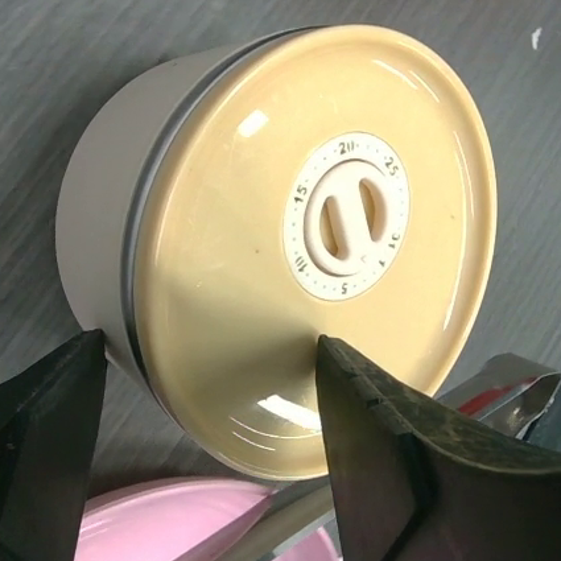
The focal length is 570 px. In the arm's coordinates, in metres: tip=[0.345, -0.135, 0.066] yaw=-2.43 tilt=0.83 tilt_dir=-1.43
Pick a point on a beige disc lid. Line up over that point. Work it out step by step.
Beige disc lid: pixel (281, 260)
Going straight down, the gripper lands at: (207, 346)
Error right in the picture: about 0.009 m
Error up in the picture: about 0.025 m
Picture right, in the arm's axes = (cos(yaw), sin(yaw)) = (cos(-2.43), sin(-2.43)) = (-0.757, -0.653)
Picture up, in the arm's axes = (-sin(yaw), cos(yaw)) = (0.653, -0.757)
Move = error right * picture right + error up * picture up = 0.009 * (-0.757, -0.653) + 0.025 * (0.653, -0.757) = (0.010, -0.025) m
Target = tip + move = (0.345, -0.135) + (0.010, -0.025) = (0.355, -0.160) m
Length of the move = sqrt(0.010^2 + (-0.025)^2) = 0.027 m
Lined up before the move (within 0.02 m)? 0.027 >= 0.02, so no
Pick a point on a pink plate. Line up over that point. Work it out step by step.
Pink plate: pixel (145, 522)
Going straight down, the gripper lands at: (207, 346)
Error right in the picture: about -0.006 m
Error up in the picture: about -0.069 m
Picture right, in the arm's axes = (cos(yaw), sin(yaw)) = (cos(-2.43), sin(-2.43)) = (-0.757, -0.653)
Picture up, in the arm's axes = (-sin(yaw), cos(yaw)) = (0.653, -0.757)
Move = error right * picture right + error up * picture up = -0.006 * (-0.757, -0.653) + (-0.069) * (0.653, -0.757) = (-0.041, 0.056) m
Target = tip + move = (0.345, -0.135) + (-0.041, 0.056) = (0.304, -0.079) m
Length of the move = sqrt((-0.041)^2 + 0.056^2) = 0.069 m
Lined up before the move (within 0.02 m)? 0.069 >= 0.02, so no
